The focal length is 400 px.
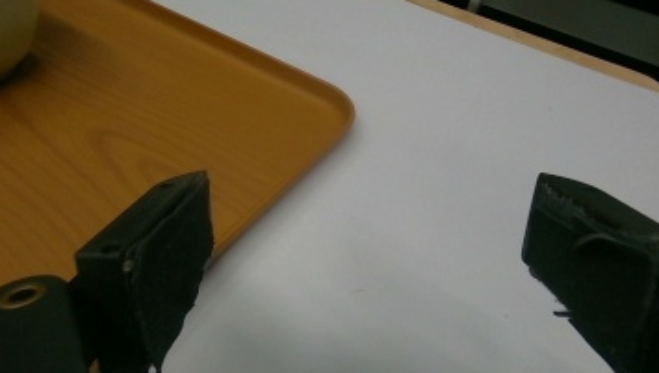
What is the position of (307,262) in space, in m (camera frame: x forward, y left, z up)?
(0.187, 0.010, -0.035)

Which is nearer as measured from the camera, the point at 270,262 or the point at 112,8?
the point at 270,262

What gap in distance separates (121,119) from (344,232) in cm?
14.4

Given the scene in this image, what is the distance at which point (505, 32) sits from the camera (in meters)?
0.470

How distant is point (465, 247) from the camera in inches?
8.16

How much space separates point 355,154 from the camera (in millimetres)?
245

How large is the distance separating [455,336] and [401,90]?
0.193 m

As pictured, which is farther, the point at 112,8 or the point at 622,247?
the point at 112,8

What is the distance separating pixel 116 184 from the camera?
19.7 cm

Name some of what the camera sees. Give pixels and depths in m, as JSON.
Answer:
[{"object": "brown wooden tray", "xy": [123, 121], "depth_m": 0.230}]

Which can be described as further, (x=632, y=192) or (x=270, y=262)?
(x=632, y=192)

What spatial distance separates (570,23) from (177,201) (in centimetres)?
180.3

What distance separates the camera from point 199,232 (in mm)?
87

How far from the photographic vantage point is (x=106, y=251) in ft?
0.208

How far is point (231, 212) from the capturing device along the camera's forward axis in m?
0.197

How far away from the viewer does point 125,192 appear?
19.5 cm

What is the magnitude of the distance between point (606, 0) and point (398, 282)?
66.37 inches

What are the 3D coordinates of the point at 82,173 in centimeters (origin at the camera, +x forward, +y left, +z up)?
(19.9, 12.3, 0.6)
